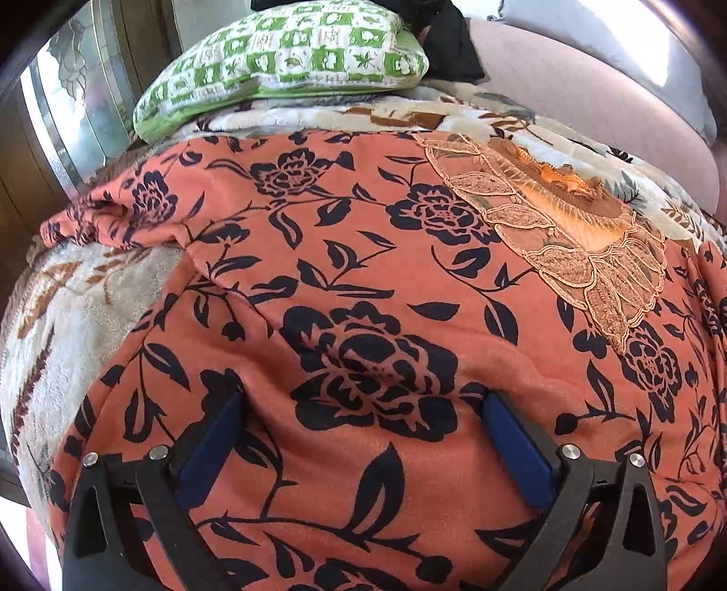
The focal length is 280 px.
If you measured from the camera, would the spot at (x=219, y=258) or the spot at (x=162, y=398) be closer? -> The spot at (x=162, y=398).
Say which is more distant from the camera: the spot at (x=370, y=509) or the spot at (x=463, y=250). -> The spot at (x=463, y=250).
How far is the spot at (x=541, y=340) from where the picture was taken? Roughly is fine. -> 0.11 m.
When you look at this photo, can you tell me which of the two, the spot at (x=259, y=313) or the spot at (x=291, y=449), is positioned farther away from the camera that took it? -> The spot at (x=259, y=313).
